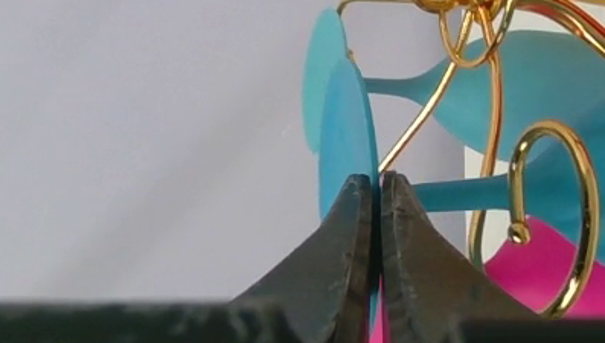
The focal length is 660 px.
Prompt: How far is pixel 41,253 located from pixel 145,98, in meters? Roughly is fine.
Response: 0.21 m

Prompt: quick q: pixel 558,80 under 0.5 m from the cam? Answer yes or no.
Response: Yes

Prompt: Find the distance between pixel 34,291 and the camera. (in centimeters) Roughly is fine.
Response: 77 cm

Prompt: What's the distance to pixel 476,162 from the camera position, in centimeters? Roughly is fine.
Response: 87 cm

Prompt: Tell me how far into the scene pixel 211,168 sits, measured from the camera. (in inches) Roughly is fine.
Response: 33 in

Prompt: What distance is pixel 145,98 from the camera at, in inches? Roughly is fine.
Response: 32 in

